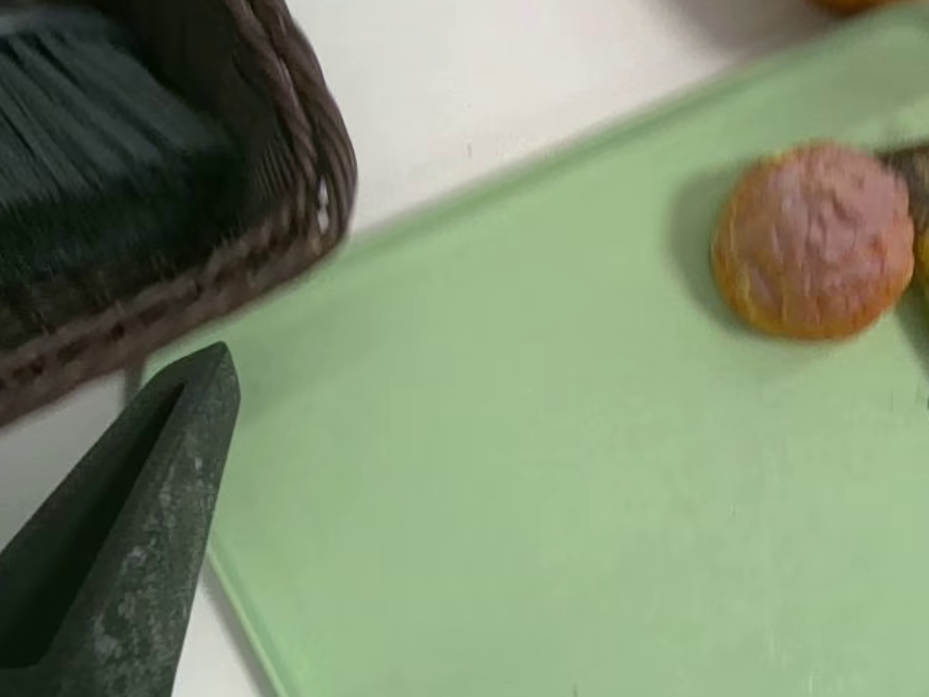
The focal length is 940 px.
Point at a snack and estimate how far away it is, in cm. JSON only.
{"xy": [813, 238], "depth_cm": 32.2}
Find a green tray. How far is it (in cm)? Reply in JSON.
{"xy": [600, 555], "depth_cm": 34.3}
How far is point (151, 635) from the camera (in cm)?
9.3
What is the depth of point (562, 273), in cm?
36.2
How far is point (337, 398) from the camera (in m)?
0.34
